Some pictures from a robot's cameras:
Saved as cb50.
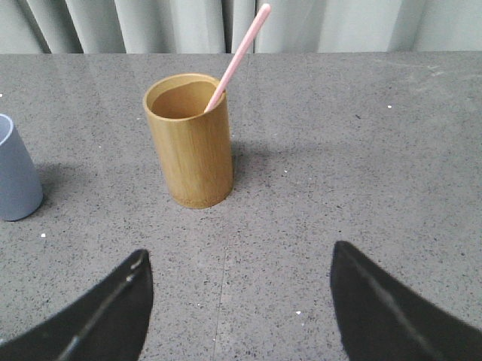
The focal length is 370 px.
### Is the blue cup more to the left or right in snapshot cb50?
left

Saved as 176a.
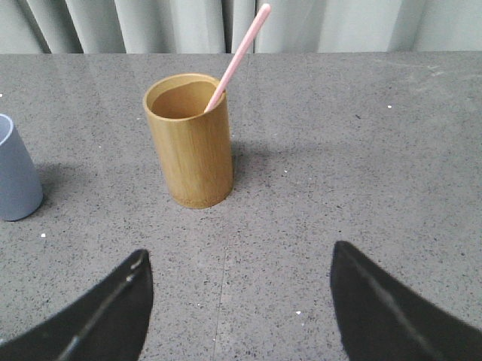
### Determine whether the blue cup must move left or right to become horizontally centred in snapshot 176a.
right

